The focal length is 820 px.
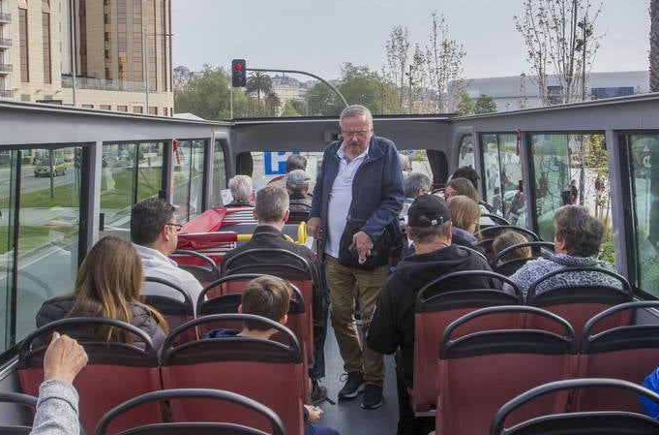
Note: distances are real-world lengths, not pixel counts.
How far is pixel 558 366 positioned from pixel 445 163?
1138cm

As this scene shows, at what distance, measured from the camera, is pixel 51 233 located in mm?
6240

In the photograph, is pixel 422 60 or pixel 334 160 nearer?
pixel 334 160

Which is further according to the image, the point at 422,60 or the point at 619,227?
the point at 422,60

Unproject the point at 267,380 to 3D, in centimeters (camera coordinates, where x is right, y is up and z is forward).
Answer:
(-24, -65, 331)

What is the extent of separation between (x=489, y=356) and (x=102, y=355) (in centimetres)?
155

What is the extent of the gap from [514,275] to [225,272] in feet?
6.03

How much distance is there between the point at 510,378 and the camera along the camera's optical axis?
3.30 meters

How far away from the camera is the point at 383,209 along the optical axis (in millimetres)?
5605

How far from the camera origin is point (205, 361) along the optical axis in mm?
3309

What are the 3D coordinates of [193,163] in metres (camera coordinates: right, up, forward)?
(-1.96, 0.79, 11.89)

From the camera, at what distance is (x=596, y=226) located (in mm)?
4641

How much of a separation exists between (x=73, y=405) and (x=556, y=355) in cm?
195

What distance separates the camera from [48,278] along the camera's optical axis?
6256mm

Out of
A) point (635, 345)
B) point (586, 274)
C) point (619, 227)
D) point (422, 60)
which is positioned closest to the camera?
point (635, 345)

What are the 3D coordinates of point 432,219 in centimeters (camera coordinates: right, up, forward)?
(56, -1, 445)

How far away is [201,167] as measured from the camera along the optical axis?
12.5 metres

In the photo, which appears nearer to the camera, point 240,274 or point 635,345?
point 635,345

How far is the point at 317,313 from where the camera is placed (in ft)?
18.1

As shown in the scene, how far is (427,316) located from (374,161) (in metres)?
2.03

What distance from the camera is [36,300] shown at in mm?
5975

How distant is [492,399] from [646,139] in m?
3.65

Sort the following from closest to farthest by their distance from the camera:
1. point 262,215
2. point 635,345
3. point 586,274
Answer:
1. point 635,345
2. point 586,274
3. point 262,215
